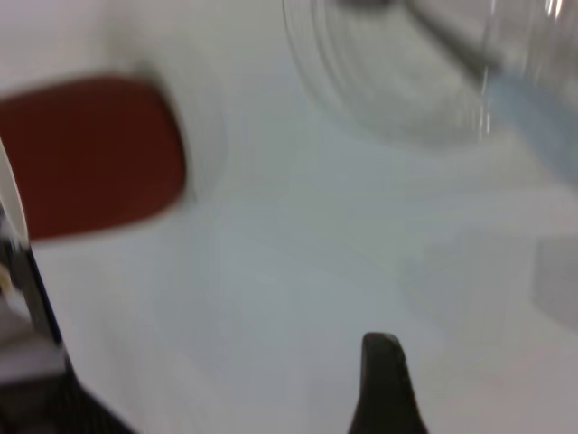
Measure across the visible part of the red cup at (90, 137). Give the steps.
Actual span: about 8.1 cm
Opposite edges: (76, 80), (114, 227)
Span in pixels = sqrt((114 - 76)^2 + (227 - 80)^2) = 152 px
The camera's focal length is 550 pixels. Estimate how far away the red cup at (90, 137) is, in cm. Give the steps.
Distance from the camera = focal length * actual span / span in pixels = 550 * 8.1 / 152 = 29.3 cm
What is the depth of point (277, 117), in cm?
23.1
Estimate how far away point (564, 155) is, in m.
0.138
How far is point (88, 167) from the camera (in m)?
0.277
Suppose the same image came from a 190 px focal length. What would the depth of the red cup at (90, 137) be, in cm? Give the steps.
Distance from the camera = focal length * actual span / span in pixels = 190 * 8.1 / 152 = 10.1 cm
